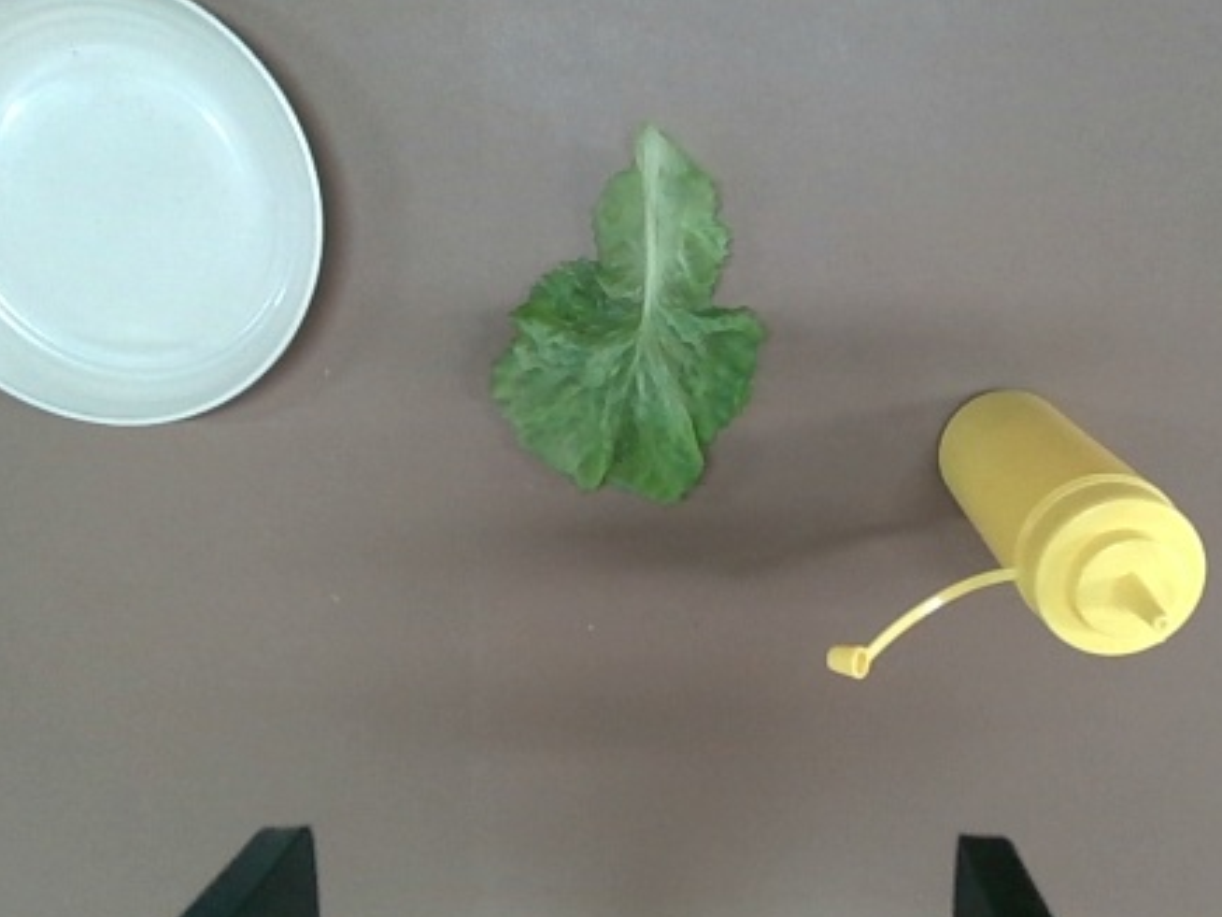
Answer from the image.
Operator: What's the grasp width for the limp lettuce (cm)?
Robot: 10.9 centimeters.
